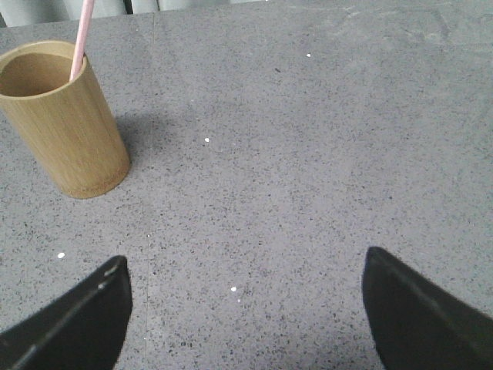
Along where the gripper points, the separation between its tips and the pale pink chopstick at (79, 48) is 22.6 cm.
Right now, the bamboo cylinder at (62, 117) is 25.0 cm from the gripper tips.
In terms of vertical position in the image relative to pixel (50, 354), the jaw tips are further up.
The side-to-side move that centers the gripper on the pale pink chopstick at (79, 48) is 13.7 cm to the left.
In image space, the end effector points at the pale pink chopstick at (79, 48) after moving up.
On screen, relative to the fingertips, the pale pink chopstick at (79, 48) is higher.
